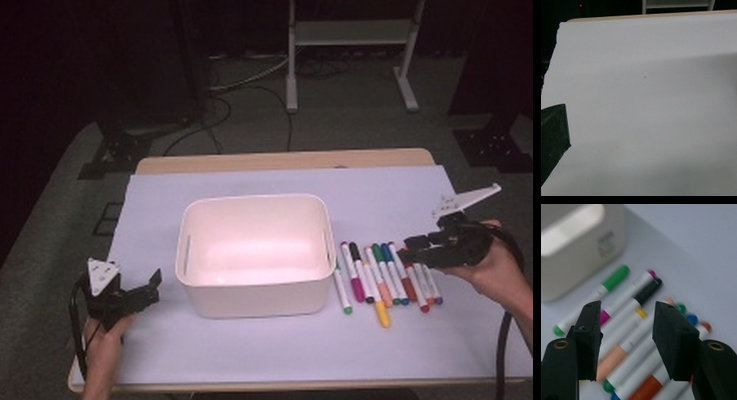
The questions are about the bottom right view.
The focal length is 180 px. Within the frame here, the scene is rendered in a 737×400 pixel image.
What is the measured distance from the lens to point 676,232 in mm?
301

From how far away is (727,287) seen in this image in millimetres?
257

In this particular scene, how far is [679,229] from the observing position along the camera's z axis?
30.4 cm

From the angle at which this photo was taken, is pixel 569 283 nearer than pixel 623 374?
No

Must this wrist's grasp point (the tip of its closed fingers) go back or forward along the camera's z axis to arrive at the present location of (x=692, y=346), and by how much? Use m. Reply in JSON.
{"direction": "back", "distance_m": 0.037}

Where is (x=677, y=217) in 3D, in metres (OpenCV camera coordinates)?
(0.065, -0.145, 0.317)

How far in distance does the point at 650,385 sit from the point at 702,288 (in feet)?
0.475

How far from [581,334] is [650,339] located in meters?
0.148

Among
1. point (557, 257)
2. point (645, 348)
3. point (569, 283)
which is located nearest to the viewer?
point (557, 257)

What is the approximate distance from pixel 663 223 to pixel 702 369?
29.1 cm

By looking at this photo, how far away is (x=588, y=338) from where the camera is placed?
0.071m

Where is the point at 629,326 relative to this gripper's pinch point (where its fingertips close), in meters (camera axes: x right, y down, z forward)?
(-0.003, 0.023, 0.105)

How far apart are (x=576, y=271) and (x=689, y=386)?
0.186 m

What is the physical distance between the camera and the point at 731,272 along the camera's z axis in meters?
0.268

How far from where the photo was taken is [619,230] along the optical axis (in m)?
0.227

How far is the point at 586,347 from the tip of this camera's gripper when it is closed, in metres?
0.044

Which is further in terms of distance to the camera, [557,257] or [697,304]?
[697,304]

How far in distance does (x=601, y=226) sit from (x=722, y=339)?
193 mm

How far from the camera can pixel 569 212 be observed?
0.157 metres

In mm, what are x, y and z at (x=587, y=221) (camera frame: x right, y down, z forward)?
(-91, -142, 301)

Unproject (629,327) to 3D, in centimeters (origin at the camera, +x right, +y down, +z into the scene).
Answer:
(-1.2, 3.0, 21.7)

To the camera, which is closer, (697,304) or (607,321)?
(607,321)

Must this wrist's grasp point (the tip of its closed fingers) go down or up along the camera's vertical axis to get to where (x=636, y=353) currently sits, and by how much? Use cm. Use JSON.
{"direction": "down", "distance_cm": 5.2}

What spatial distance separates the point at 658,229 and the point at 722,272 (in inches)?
4.81

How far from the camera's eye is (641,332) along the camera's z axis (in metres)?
0.214

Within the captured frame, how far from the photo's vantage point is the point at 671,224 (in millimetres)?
311

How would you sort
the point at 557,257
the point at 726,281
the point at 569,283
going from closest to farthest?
the point at 557,257, the point at 569,283, the point at 726,281
